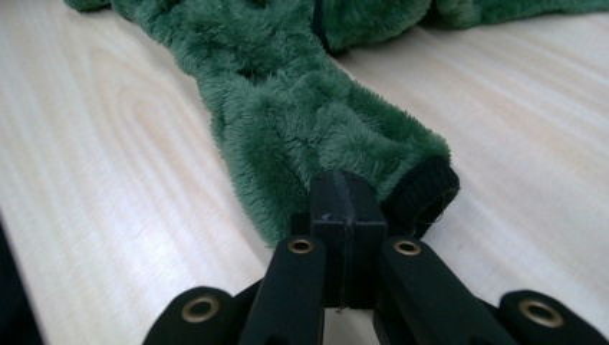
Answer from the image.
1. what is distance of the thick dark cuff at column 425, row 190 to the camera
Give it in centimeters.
8.3 centimeters
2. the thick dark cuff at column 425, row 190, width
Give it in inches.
0.6 inches
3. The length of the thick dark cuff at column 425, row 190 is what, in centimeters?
2.5 centimeters
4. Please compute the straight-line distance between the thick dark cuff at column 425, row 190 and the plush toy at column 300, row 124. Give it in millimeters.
43 millimeters
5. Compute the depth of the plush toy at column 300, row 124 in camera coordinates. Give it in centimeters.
10.0 centimeters
